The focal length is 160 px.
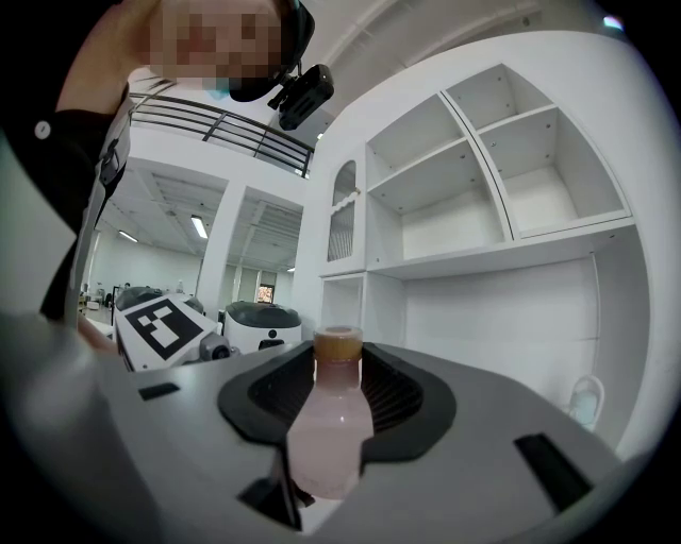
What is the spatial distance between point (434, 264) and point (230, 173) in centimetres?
216.9

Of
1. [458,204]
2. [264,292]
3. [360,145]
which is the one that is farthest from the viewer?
[264,292]

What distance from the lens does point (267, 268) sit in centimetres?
516.4

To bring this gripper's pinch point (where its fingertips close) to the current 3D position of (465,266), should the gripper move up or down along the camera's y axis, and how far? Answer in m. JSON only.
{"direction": "up", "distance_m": 0.059}

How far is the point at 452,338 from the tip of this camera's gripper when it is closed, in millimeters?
580

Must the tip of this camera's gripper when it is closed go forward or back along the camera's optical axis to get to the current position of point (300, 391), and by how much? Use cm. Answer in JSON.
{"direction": "back", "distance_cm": 2.0}

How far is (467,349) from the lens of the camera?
421 mm

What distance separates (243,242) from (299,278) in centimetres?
295.7

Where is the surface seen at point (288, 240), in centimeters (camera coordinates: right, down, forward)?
(-118.4, -64.4, 362.8)

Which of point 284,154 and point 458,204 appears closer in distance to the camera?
point 458,204

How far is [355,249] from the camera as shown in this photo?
1.875 ft

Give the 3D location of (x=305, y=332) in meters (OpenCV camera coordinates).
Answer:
(-0.294, 0.559, 1.331)

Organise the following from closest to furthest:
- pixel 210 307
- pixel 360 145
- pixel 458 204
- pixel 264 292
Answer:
pixel 458 204, pixel 360 145, pixel 210 307, pixel 264 292

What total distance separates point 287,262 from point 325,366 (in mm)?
5263

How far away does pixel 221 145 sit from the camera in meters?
1.606

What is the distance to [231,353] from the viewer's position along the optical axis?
12.3 cm

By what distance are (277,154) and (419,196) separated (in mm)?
2493

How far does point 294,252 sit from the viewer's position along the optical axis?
439.9cm

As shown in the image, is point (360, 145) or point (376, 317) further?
point (360, 145)

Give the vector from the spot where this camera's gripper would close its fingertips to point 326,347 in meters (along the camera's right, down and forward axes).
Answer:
(-0.002, 0.000, -0.006)

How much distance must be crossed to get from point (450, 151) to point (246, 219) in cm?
310.8

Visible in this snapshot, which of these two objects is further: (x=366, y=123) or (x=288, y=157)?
(x=288, y=157)

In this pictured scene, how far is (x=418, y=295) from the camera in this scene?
61.4cm

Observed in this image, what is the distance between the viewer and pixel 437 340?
51.2cm

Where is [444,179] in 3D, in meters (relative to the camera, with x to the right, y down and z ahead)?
(0.363, -0.310, 0.458)

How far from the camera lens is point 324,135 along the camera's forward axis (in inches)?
82.54

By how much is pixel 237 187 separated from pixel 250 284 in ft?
14.556
